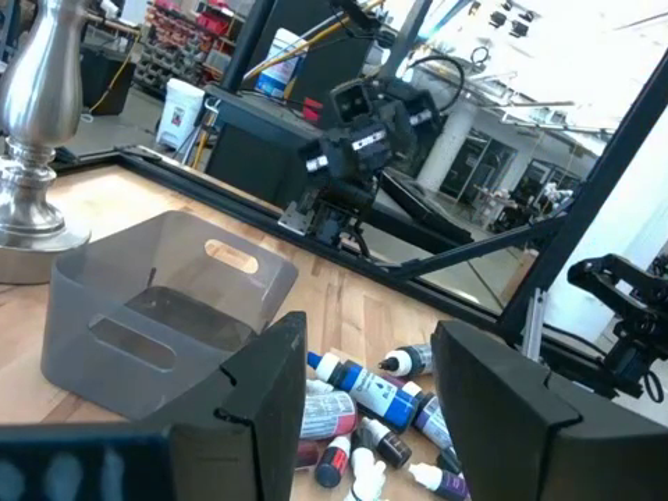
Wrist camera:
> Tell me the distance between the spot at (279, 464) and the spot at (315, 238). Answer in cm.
68.2cm
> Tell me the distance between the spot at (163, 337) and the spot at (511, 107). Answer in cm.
402.7cm
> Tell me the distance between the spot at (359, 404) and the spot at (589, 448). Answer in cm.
36.5cm
